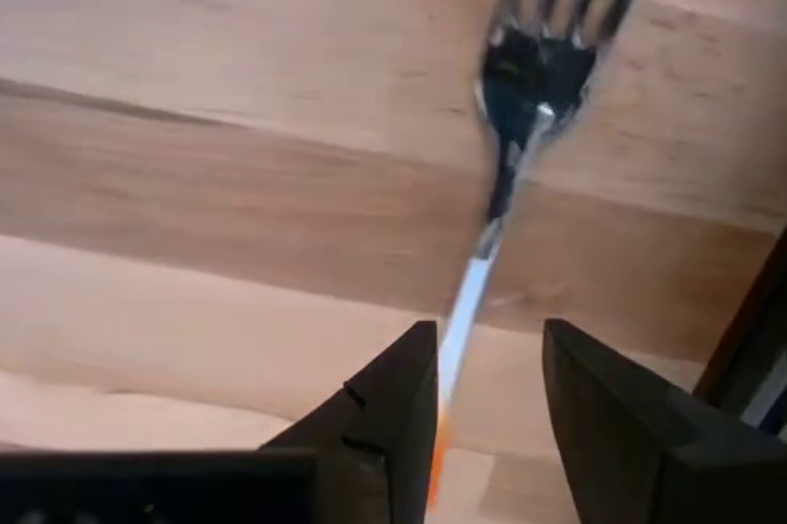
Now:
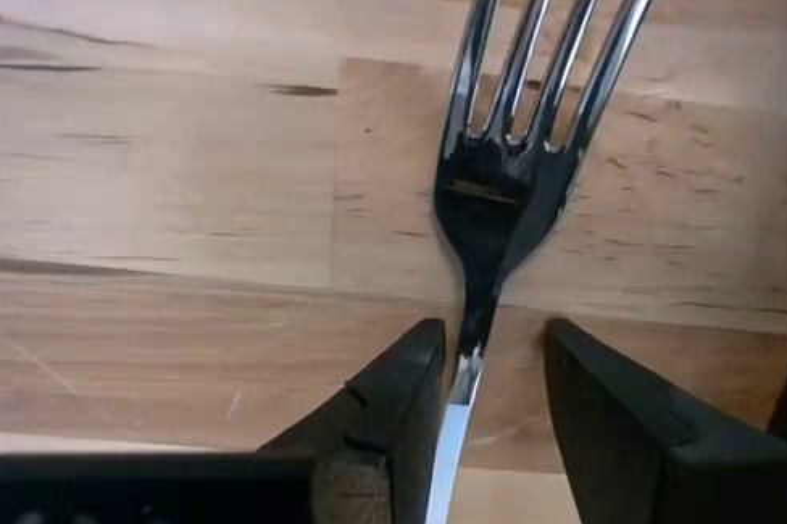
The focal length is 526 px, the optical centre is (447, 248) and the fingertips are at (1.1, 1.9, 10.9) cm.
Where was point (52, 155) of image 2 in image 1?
[175, 17]
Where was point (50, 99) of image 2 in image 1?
out of view
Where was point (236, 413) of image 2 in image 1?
[300, 254]
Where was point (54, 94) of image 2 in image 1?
out of view
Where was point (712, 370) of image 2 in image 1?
[694, 257]
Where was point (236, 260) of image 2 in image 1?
[311, 121]
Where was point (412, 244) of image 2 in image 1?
[456, 119]
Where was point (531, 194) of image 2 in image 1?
[560, 84]
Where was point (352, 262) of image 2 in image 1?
[406, 131]
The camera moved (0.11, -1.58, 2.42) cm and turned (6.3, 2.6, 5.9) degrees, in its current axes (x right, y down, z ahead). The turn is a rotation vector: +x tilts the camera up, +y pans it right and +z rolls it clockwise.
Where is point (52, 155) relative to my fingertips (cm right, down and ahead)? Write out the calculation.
Same point in image 1: (175, 17)
Lens distortion: small
Without the rotation = (175, 17) rotated by (-6.3, -2.6, -5.9) degrees = (136, 108)
Parallax in x = 136 - 52 = 84 px
Pixels from centre = 136 - 447 = -311 px
Depth = (focal length · move right - pixels from centre · move ahead) / parallax = (526 · 0.11 - (-311) · 2.42) / 84 = (57.86 - (-752.62)) / 84 = 810.48 / 84 = 9.6 cm
Right of the camera ≈ -7.4 cm
Down from the camera ≈ -1.7 cm
From the fingertips = (right, down, depth) - fingertips = (-7.4, -1.7, 9.6) - (1.1, 1.9, 10.9) = (-8.5, -3.6, -1.3) cm
Between the fingers? no
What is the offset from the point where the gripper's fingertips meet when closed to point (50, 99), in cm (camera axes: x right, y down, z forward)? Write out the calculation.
Same point in image 1: out of view, so can't triangulate
Depth ≈ 9.3 cm
Right of the camera = (x - centre x) · depth / focal length = (50 - 447) · 9.3 / 526 = -7.0 cm
Down from the camera = (y - centre y) · depth / focal length = (99 - 248) · 9.3 / 526 = -2.6 cm
From the fingertips = (right, down, depth) - fingertips = (-7.0, -2.6, 9.3) - (1.1, 1.9, 10.9) = (-8.1, -4.5, -1.6) cm
Between the fingers? no
